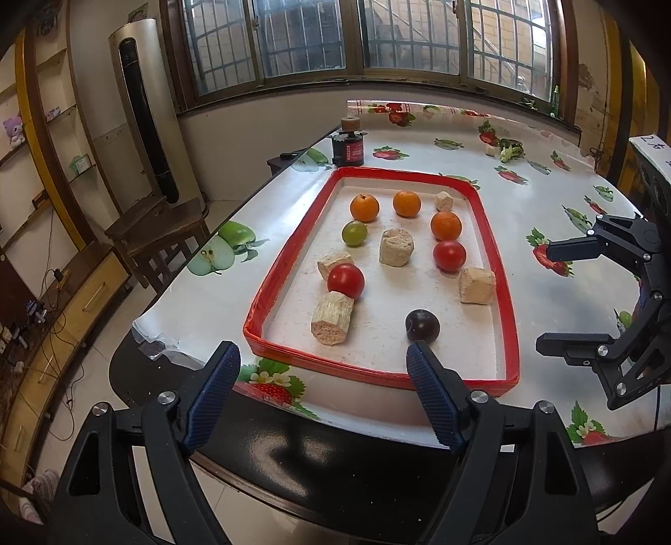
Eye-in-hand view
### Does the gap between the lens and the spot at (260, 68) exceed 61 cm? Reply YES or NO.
YES

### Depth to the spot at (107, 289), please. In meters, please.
Approximately 1.183 m

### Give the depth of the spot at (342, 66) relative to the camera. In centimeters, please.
Approximately 121.9 cm

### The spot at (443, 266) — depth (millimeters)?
Approximately 230 mm

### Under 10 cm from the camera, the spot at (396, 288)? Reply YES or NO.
NO

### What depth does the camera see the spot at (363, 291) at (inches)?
Approximately 9.1 in

